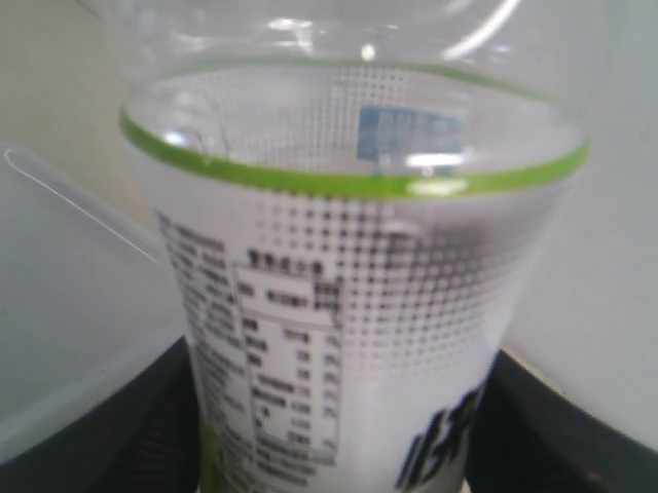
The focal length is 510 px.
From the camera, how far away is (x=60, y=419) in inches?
6.80

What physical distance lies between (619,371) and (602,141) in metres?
0.116

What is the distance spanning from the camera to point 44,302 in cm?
21.1

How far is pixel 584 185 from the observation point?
10.10 inches

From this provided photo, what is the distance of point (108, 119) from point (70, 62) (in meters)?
0.109

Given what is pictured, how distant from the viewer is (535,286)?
28.5 centimetres

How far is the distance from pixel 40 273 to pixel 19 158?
0.337 ft

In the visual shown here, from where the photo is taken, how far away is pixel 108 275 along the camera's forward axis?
0.235 metres

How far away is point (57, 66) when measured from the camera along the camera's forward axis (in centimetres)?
41.7

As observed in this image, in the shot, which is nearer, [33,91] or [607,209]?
[607,209]

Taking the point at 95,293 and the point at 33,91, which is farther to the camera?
the point at 33,91

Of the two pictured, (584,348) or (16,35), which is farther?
(16,35)

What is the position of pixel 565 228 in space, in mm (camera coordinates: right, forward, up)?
(124, 267, -2)

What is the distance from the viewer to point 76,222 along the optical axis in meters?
0.260

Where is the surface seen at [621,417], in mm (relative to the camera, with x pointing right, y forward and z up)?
(150, 261, -99)

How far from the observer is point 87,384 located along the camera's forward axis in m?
0.187

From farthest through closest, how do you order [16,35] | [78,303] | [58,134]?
1. [16,35]
2. [58,134]
3. [78,303]

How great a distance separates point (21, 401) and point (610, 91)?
0.276 m

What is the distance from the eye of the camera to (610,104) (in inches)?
9.53

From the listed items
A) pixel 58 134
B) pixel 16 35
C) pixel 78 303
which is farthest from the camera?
pixel 16 35

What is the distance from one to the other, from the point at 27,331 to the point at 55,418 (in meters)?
0.042

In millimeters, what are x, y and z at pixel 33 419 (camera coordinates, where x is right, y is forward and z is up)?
(-98, 170, -65)

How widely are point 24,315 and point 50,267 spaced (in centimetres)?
3.1
